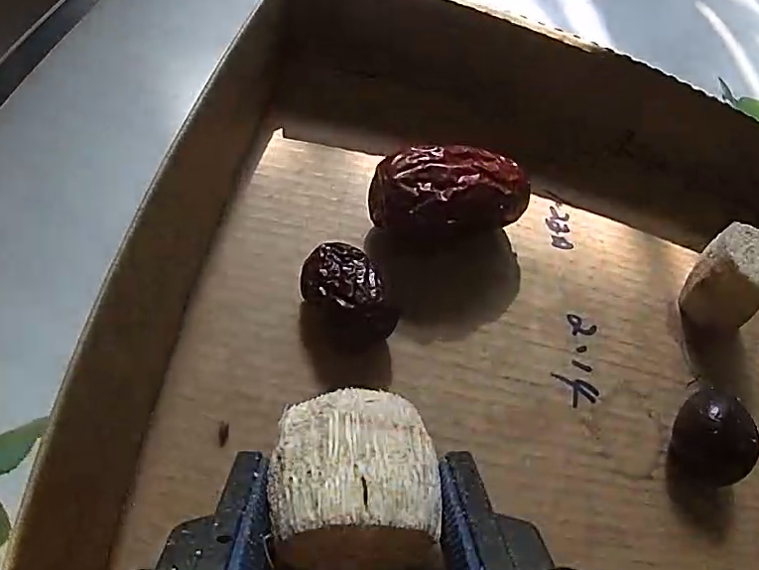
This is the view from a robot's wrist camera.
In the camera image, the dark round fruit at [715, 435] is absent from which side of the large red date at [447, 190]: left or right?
left
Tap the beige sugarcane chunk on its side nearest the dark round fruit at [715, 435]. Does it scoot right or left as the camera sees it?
left
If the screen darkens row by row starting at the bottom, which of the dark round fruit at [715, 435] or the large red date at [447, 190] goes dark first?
the dark round fruit
